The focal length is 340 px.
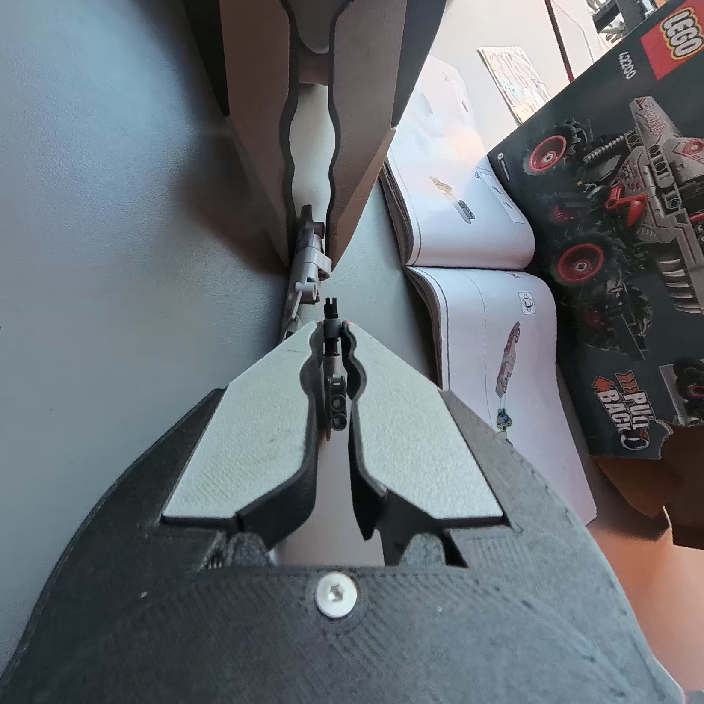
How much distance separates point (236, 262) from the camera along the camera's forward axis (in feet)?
0.521

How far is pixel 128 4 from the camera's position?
16.2cm

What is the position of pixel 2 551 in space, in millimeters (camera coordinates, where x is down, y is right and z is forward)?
(59, -103, 95)

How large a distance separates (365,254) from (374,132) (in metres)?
0.071

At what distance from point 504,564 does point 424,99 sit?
1.023 feet

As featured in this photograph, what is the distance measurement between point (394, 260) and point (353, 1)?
0.117 m

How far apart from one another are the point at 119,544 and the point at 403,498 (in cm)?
5.1

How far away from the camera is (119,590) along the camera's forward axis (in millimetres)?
51

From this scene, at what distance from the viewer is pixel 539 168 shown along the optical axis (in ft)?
0.893

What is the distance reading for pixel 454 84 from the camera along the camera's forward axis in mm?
305

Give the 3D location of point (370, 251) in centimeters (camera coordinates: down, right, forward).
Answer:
(-6.0, 1.0, 20.7)

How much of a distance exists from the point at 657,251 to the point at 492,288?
0.330ft

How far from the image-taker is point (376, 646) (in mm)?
44

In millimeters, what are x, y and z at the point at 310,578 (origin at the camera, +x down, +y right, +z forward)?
(34, -6, 51)

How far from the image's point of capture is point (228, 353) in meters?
0.146

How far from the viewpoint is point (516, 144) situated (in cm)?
28.3

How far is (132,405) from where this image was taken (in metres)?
0.122

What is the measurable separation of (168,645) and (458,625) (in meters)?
0.038
